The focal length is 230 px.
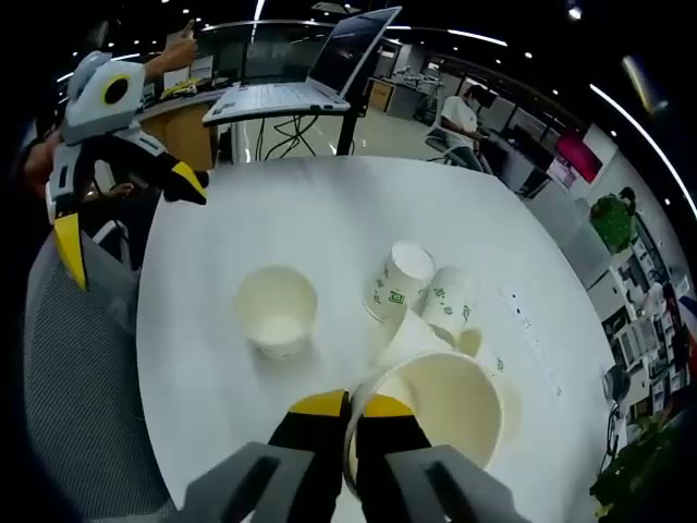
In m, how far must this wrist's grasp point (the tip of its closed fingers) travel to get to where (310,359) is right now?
0.123

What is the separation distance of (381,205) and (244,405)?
39.5 centimetres

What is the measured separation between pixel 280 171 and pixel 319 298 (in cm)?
30.5

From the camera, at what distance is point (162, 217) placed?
294 millimetres

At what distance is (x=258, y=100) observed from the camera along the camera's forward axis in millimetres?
325

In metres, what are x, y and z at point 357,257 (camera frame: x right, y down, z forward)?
(0.012, -0.027, 0.331)

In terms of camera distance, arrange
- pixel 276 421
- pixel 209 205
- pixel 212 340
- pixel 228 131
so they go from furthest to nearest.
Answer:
pixel 228 131, pixel 209 205, pixel 212 340, pixel 276 421

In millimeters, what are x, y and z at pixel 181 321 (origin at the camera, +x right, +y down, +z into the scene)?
(-200, 54, 215)

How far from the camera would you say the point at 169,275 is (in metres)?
0.243

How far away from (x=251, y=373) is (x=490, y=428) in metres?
0.219

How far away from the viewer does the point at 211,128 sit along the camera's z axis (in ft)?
3.882

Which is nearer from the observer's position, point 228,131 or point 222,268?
point 222,268

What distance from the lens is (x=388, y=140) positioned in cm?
261.6

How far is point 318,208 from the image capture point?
0.377 metres

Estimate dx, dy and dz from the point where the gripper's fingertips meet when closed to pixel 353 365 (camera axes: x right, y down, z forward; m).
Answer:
(-0.007, 0.043, 0.112)

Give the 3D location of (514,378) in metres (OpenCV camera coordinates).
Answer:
(0.262, 0.162, 0.266)

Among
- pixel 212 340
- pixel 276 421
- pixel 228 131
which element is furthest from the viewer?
pixel 228 131

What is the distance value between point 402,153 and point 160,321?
2.831 metres

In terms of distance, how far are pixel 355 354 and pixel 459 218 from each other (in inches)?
15.77

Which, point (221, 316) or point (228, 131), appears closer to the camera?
point (221, 316)

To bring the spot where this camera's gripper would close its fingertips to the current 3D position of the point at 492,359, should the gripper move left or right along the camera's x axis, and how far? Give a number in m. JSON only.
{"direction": "right", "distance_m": 0.146}

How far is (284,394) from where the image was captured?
0.204m

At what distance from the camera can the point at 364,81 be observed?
385mm

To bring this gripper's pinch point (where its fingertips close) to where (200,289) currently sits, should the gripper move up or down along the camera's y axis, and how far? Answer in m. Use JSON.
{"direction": "up", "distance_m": 0.039}

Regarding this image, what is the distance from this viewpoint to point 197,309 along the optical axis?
0.229 metres

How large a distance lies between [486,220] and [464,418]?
1.801 ft

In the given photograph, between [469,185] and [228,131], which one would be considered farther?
[228,131]
